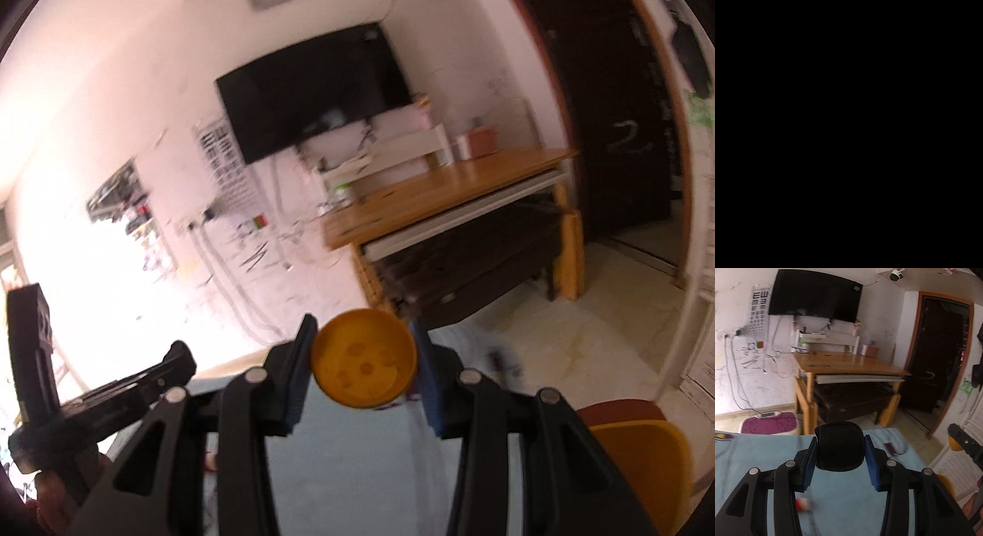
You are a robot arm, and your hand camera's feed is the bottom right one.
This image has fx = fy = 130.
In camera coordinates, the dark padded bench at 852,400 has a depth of 103.0 centimetres.
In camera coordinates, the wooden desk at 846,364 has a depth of 95.3 centimetres.
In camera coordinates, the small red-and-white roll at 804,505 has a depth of 13.0 centimetres.
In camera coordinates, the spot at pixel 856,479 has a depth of 20.1 centimetres.
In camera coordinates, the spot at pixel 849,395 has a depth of 107.6 centimetres.
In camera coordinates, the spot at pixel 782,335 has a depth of 102.6 centimetres.
